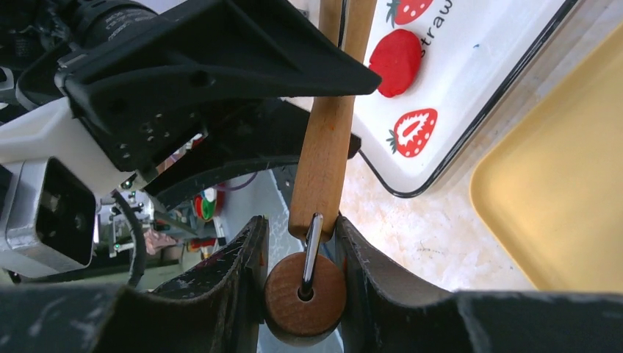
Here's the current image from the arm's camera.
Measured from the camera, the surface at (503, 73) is 24.6 cm away.
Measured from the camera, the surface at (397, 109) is 34.3 cm away.
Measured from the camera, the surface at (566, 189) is 21.5 cm away.
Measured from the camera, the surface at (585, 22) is 20.3 cm away.
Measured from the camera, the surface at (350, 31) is 16.7 cm away.
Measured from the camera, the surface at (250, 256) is 9.6 cm away.
